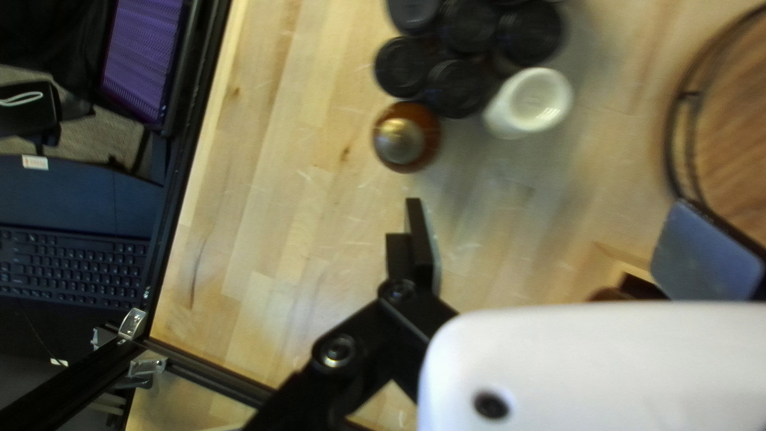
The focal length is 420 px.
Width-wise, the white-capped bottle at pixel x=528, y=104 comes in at 42 mm.
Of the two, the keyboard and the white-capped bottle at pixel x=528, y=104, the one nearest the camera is the white-capped bottle.
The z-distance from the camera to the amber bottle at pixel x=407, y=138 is 277 mm.
